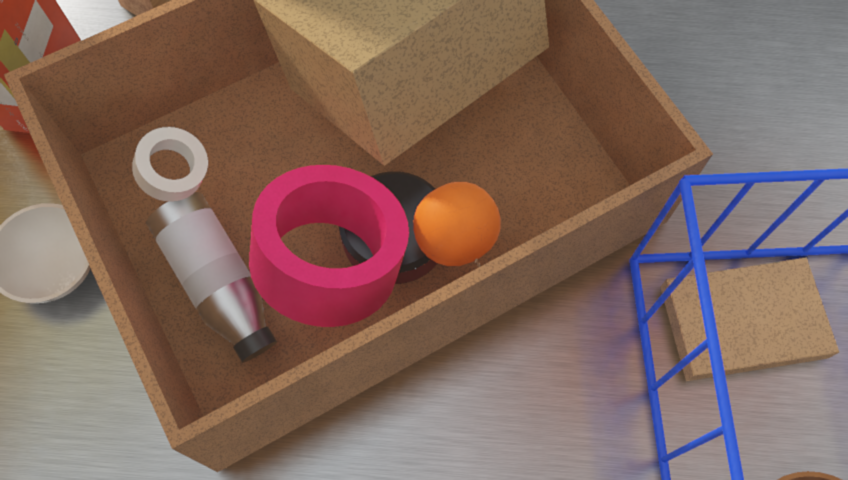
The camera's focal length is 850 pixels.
the bottle at [212, 273] distance to camera: 24.4 inches
point [96, 141] distance to camera: 27.9 inches
the bowl at [40, 255] distance to camera: 26.7 inches
the box at [753, 318] distance to camera: 25.3 inches
point [99, 150] distance to camera: 28.1 inches
point [261, 472] distance to camera: 24.4 inches
measured depth of point [165, 352]: 24.1 inches
point [182, 79] z-depth: 27.5 inches
